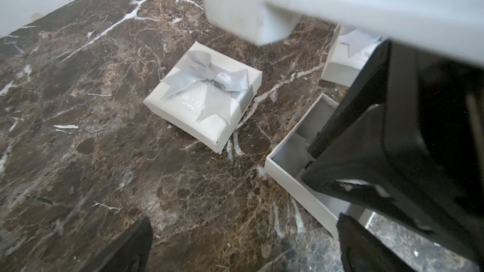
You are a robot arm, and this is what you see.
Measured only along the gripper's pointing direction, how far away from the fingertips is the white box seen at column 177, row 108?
Estimated 74 mm.

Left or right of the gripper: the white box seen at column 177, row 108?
I'm going with left.

